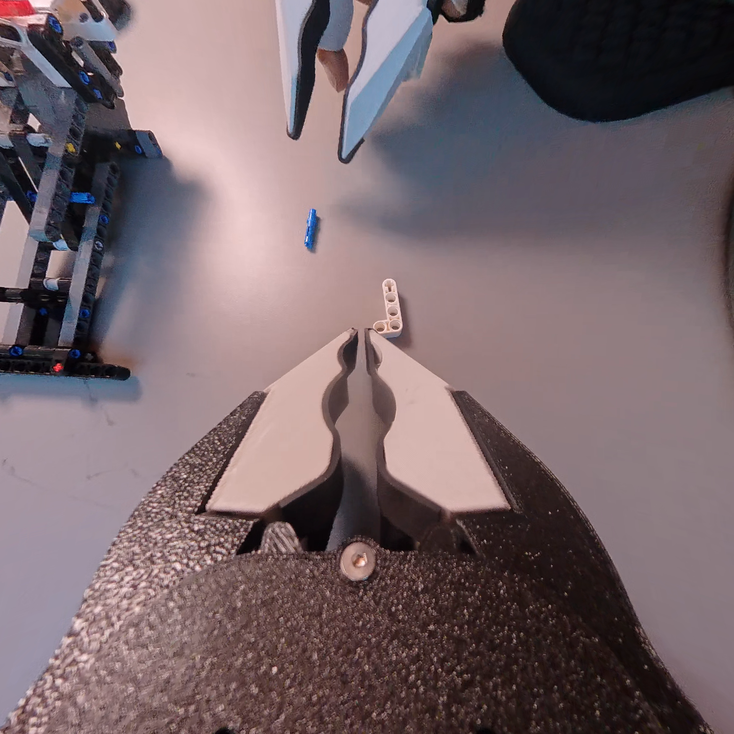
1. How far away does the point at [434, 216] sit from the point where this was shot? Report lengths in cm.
Approximately 18.7 cm.
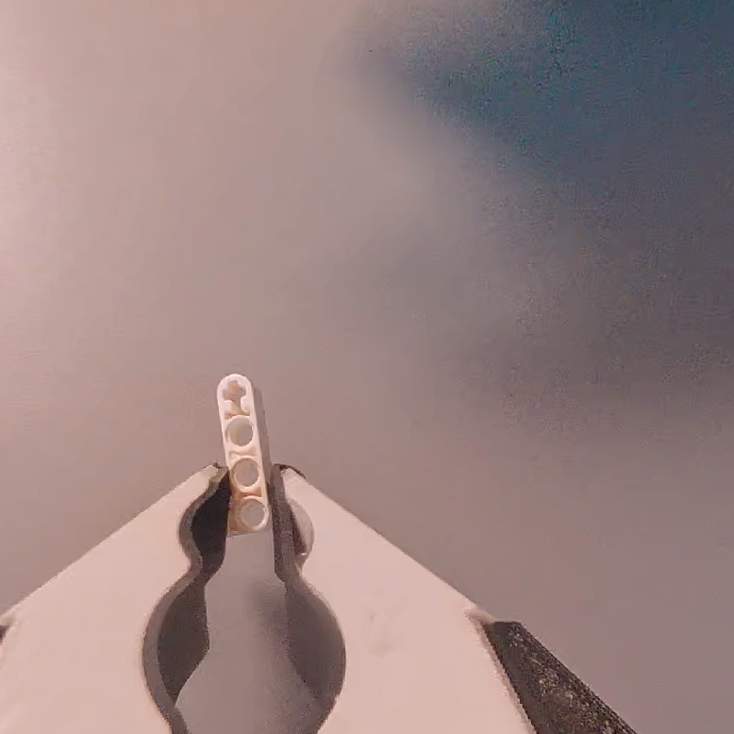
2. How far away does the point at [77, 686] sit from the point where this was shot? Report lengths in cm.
Approximately 7.7 cm.
